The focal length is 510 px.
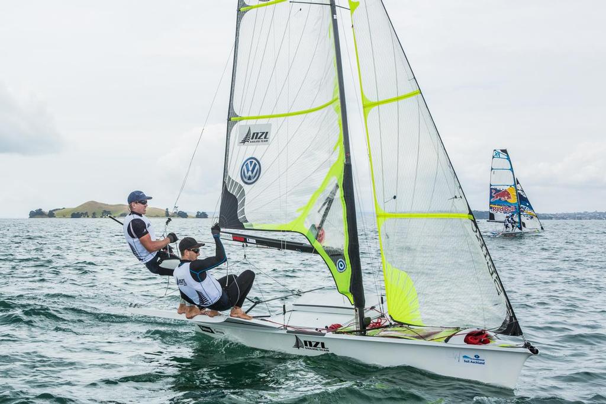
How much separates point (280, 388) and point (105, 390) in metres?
2.29

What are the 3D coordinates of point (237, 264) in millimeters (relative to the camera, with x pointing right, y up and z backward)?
(-2996, -2861, -23453)

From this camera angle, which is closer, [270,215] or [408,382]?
[408,382]

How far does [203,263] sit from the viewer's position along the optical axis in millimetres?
7668

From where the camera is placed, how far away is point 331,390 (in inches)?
262

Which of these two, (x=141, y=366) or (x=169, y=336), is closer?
(x=141, y=366)

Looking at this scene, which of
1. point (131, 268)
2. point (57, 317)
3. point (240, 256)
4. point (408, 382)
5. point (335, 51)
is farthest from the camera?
point (240, 256)

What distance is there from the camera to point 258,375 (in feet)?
24.1

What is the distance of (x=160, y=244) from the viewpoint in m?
7.94

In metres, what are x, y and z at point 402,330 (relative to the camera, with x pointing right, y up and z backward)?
(1.46, -1.90, -7.55)

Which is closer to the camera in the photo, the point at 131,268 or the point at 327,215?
the point at 327,215

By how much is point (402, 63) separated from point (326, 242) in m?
3.00

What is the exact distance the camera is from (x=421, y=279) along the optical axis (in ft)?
24.2

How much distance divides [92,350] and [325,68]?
5990 mm

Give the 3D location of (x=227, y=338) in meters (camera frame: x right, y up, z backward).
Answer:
(-1.26, -2.28, -8.54)

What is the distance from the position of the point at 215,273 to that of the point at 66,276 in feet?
15.8

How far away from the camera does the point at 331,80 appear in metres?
8.28

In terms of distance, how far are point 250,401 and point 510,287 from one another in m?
11.9

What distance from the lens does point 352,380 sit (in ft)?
23.0

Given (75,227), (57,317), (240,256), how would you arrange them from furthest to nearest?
(75,227)
(240,256)
(57,317)

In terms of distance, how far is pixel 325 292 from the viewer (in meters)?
10.5

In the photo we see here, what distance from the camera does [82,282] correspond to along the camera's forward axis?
15.5 meters

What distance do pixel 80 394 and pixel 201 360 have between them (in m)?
2.00
